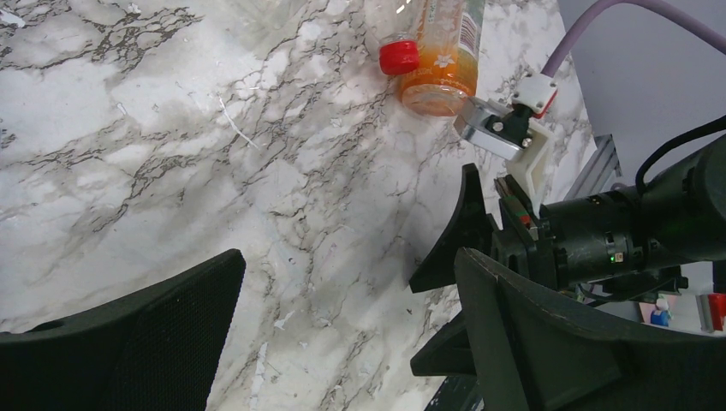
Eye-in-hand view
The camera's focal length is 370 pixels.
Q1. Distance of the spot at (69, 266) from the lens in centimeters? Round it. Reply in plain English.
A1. The depth of the spot at (69, 266) is 19cm.

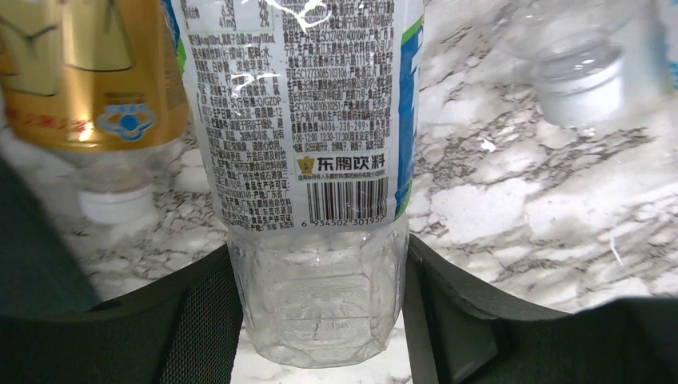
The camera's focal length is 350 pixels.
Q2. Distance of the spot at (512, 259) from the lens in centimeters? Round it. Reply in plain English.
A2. The depth of the spot at (512, 259) is 23cm.

